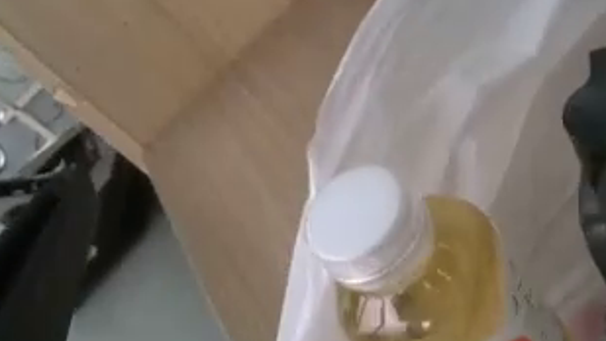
Find a yellow bottle and give the pixel.

(406, 292)

Check which of the bag at pixel (454, 46) and the point at (487, 198) is farther from the camera.

The point at (487, 198).

